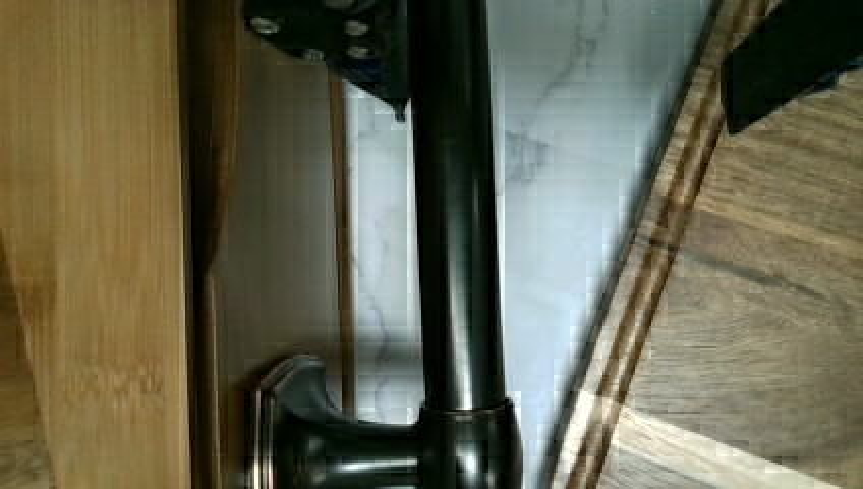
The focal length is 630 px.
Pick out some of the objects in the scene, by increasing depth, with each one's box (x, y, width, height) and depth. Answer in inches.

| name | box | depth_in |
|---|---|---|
| light bamboo board | [0, 0, 191, 489] | 4.7 |
| dark bronze metal handle | [244, 0, 277, 489] | 6.2 |
| wooden cutting board | [554, 0, 309, 487] | 8.6 |

